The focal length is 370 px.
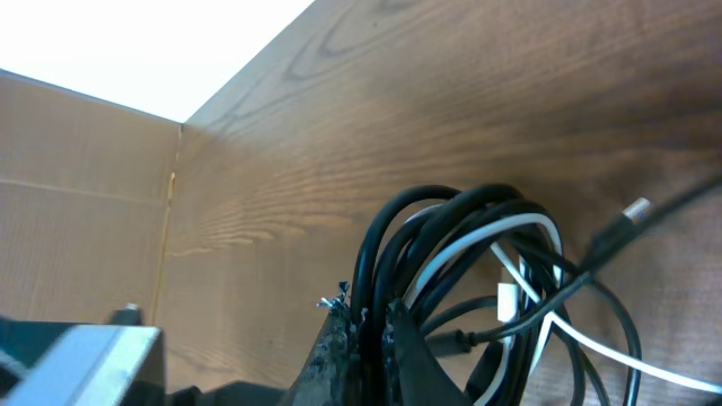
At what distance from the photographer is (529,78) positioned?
26.9cm

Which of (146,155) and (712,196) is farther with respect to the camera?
(146,155)

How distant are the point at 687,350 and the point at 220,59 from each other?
737mm

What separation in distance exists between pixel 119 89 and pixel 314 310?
71.9cm

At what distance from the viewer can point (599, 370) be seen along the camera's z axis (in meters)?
0.207

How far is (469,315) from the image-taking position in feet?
0.890

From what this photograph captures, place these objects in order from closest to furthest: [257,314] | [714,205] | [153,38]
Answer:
[714,205] < [257,314] < [153,38]

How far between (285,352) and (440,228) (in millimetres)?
376

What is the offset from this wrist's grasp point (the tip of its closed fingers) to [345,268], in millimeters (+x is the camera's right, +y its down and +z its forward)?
(-12, 35, 287)

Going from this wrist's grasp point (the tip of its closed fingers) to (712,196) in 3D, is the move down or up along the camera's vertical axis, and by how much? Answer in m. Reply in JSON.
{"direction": "up", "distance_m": 0.037}

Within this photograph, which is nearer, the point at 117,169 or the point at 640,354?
the point at 640,354

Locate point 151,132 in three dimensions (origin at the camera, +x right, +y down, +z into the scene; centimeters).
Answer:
(-50.2, -16.8, 88.7)

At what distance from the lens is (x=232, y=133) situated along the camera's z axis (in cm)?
67.2

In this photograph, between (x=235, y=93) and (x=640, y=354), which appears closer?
(x=640, y=354)

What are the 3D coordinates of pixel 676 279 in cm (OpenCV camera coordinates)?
(16.7, 4.1, 19.0)

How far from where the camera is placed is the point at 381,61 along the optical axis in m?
0.397

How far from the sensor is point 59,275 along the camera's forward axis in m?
0.723

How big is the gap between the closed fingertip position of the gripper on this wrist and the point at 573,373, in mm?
185

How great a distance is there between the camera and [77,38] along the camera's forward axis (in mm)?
645

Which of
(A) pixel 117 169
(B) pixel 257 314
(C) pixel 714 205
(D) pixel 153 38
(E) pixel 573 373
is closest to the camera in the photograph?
(C) pixel 714 205

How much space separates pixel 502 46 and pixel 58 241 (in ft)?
2.847

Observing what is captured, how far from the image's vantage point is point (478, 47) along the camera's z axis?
12.11 inches

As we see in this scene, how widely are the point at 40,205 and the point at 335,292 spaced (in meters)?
0.699

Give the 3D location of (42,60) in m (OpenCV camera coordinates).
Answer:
(-0.620, -0.278, 0.713)

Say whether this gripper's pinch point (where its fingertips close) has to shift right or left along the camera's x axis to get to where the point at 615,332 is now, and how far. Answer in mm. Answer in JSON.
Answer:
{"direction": "right", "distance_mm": 146}

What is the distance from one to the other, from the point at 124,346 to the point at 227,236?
0.537 m

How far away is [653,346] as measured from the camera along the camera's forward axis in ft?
0.630
